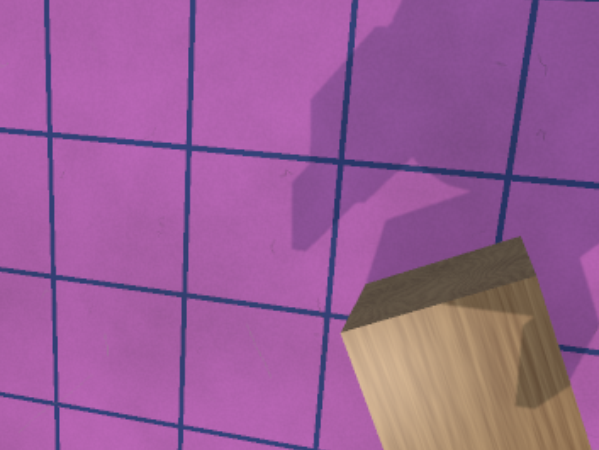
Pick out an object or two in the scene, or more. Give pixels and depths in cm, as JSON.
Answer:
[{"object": "block", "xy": [465, 374], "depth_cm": 14.5}]

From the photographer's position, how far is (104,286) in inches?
8.13

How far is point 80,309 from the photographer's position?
210 mm

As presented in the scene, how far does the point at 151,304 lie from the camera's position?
0.20 metres

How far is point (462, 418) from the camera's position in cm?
14.7

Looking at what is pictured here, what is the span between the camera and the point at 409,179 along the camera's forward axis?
18.2cm

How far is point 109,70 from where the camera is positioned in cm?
19.4

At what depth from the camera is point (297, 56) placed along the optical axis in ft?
0.60

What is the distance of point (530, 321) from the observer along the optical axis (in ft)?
0.46
